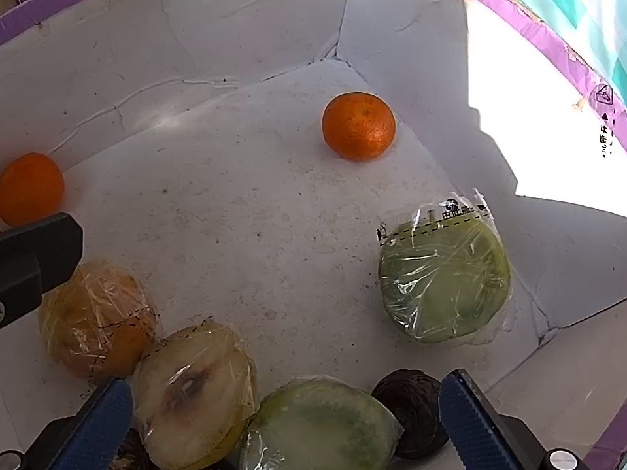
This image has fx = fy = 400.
| width of the orange near x=355, y=120 in scene (m) | 0.042 |
| the orange near x=355, y=120 vs the dark wrinkled fruit near x=406, y=391 nearer | dark wrinkled fruit |
| sensor-to-plastic-wrapped halved pear near x=195, y=383 distance (m) | 0.153 |
